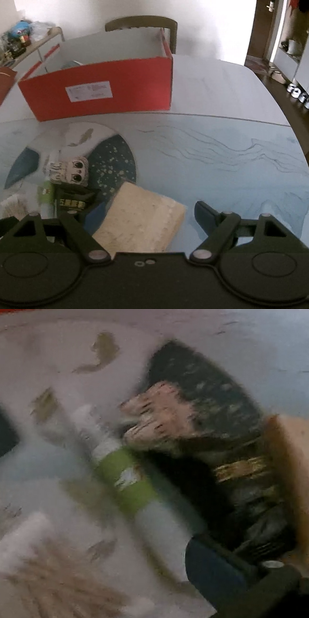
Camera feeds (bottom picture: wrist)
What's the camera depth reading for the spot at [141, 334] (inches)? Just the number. 12.3
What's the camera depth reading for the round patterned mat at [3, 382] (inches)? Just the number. 9.8
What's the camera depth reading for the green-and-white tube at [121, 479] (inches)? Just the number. 8.5
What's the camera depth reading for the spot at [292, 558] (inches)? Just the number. 8.8
